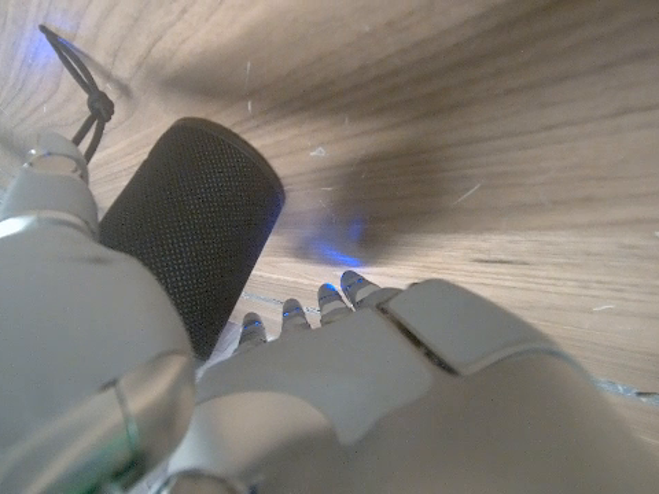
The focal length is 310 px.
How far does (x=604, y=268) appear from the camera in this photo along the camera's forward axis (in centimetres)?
14.0

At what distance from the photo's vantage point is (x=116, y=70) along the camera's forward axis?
14.2 cm

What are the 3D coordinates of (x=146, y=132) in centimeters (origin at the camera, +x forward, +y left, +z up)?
(18.0, 11.6, 6.7)

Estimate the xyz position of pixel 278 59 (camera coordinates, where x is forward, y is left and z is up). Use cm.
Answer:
(11.0, 1.9, 6.2)

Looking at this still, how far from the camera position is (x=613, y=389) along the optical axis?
0.226 metres

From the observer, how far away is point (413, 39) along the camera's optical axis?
91 mm

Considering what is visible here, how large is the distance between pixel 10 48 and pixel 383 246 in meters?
0.248

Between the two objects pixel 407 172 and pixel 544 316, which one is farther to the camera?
pixel 544 316

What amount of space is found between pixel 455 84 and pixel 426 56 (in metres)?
0.012

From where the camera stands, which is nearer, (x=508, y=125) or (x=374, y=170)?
(x=508, y=125)

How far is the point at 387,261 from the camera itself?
20.0 cm

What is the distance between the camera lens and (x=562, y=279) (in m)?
0.155

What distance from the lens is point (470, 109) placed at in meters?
0.103

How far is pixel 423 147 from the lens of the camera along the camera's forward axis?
121mm

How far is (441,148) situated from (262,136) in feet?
0.257

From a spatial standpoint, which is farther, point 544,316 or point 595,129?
point 544,316

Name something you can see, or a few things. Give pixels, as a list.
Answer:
- speaker (186, 227)

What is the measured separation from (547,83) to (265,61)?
85mm
